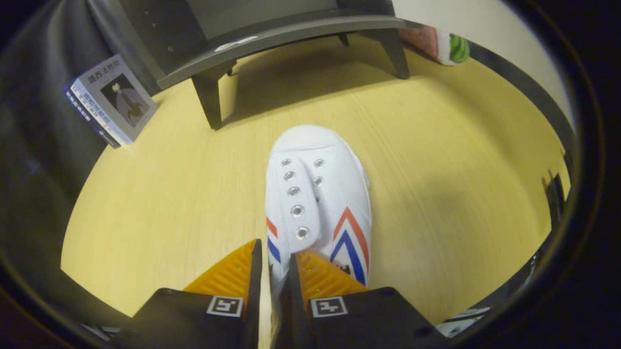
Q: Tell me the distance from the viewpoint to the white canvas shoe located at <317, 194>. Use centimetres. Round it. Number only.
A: 15
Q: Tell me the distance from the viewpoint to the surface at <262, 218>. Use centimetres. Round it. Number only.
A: 19
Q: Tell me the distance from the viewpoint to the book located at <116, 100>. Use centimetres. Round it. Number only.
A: 28
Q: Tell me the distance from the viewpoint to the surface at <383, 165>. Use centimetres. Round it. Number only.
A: 20
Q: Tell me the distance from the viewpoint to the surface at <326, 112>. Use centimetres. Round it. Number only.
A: 26
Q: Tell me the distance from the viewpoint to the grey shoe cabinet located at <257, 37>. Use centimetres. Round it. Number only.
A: 19
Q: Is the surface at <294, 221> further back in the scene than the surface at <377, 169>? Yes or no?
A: no
